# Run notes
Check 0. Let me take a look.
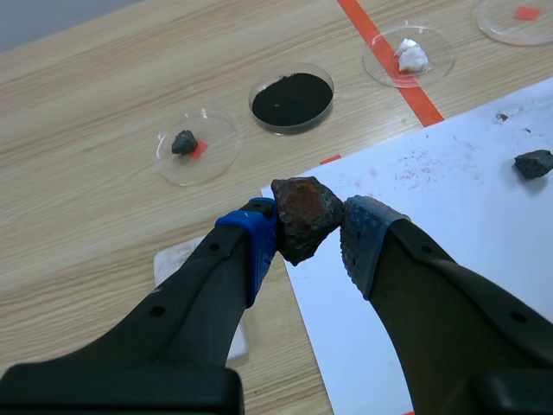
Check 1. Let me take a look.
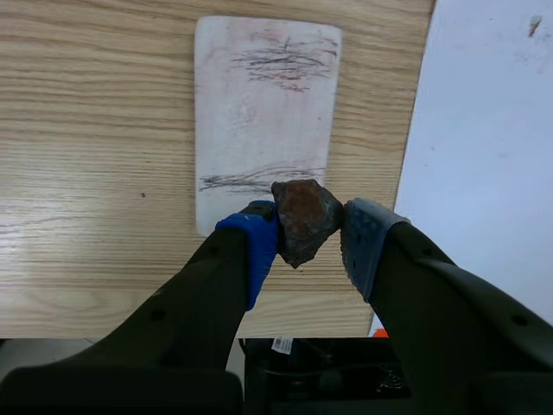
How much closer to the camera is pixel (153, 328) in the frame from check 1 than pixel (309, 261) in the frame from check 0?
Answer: 8.1in
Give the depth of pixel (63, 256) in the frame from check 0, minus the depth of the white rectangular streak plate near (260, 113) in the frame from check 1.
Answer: 6.6in
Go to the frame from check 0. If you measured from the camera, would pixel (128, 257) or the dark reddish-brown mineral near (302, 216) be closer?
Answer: the dark reddish-brown mineral near (302, 216)
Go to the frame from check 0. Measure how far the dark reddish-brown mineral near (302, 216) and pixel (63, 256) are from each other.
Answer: approx. 11.6in
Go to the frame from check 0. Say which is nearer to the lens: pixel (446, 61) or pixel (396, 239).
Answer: pixel (396, 239)
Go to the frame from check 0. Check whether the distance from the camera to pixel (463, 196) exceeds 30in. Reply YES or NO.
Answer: NO
